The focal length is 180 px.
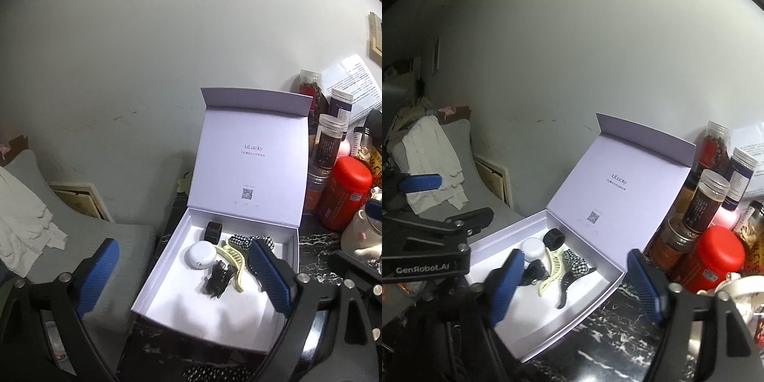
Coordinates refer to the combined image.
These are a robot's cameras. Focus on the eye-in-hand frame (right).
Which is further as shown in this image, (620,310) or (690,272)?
(620,310)

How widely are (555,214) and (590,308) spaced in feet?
0.69

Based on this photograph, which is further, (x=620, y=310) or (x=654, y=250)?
(x=654, y=250)

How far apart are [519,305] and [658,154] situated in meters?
0.39

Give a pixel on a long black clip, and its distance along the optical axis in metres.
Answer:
(568, 282), 0.295 metres

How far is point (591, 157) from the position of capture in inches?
15.74

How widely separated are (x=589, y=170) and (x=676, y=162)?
0.18 m

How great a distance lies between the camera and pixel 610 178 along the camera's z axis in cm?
35.7

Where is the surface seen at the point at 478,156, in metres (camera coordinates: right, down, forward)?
(-0.605, -0.230, 1.037)

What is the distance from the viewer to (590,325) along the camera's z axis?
0.24 meters

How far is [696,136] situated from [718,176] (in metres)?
0.15

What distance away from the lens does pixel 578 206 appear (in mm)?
367

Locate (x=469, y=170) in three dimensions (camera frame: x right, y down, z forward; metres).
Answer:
(-0.551, -0.119, 0.844)

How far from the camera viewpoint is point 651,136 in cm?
31.0

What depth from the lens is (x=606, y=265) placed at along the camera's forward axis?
0.31m

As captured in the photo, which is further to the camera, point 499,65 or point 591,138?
point 499,65

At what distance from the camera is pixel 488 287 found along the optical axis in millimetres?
73

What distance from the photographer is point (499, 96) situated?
2.344 feet
